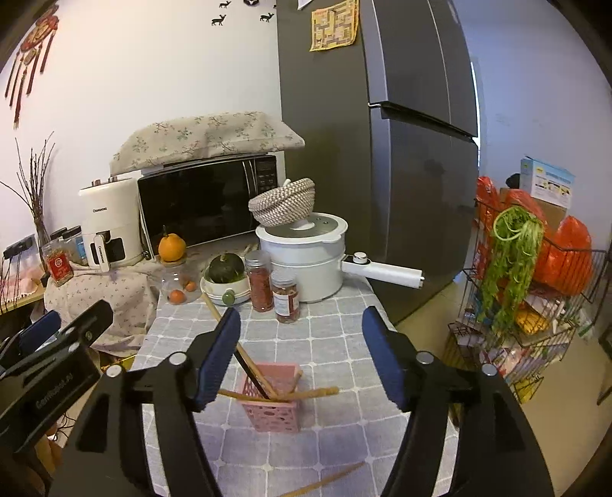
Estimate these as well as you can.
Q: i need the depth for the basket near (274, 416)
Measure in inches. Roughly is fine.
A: 10
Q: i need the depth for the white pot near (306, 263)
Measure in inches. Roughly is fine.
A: 21
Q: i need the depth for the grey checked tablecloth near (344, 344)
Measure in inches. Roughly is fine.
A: 18
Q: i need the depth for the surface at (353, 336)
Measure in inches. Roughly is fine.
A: 19
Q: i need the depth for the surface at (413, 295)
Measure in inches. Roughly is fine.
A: 35
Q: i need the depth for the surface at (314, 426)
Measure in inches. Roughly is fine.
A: 11
